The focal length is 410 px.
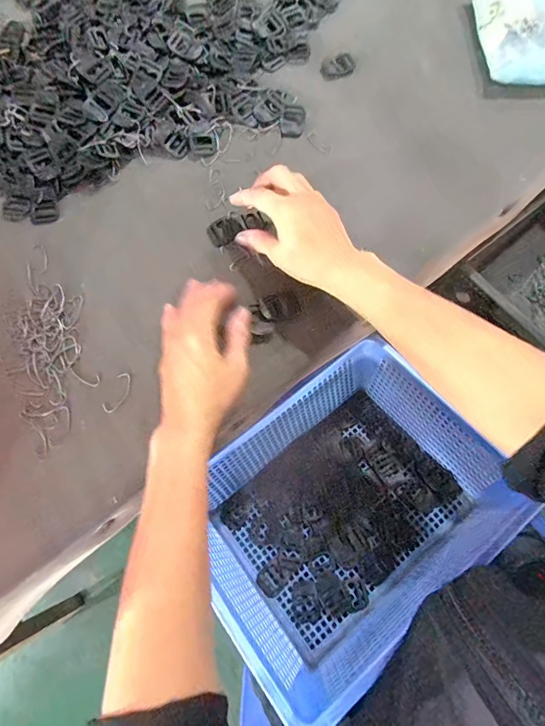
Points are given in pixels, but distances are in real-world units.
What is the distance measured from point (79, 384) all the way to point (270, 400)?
18.0 cm

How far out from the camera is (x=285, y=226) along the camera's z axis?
1.174 ft

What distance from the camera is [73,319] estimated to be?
40.1 cm

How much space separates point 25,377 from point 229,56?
444mm

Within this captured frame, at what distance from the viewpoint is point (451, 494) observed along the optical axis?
0.470 metres

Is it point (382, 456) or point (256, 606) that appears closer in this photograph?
point (256, 606)

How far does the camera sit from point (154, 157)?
0.459 m

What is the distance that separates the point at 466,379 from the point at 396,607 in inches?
9.31

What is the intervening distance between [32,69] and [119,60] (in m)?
0.108

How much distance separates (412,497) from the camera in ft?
1.562

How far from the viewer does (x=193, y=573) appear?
0.282 meters

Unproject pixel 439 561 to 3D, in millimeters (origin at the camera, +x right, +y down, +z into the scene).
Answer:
(167, 199, 404)

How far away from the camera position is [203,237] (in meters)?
0.432

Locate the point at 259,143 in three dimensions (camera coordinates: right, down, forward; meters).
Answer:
(-0.015, -0.254, 0.468)

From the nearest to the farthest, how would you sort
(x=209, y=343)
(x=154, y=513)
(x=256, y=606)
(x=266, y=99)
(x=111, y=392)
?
(x=154, y=513) < (x=209, y=343) < (x=111, y=392) < (x=256, y=606) < (x=266, y=99)

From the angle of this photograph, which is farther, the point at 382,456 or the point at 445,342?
the point at 382,456

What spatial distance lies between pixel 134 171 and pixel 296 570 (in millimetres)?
483

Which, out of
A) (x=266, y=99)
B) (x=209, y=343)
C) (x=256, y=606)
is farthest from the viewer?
(x=266, y=99)

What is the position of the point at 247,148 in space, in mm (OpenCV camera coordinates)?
(-28, -245, 463)

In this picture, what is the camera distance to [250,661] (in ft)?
1.104

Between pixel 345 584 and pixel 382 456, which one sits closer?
pixel 345 584

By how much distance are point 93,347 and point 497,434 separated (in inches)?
14.24

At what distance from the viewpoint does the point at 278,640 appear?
41.3 cm
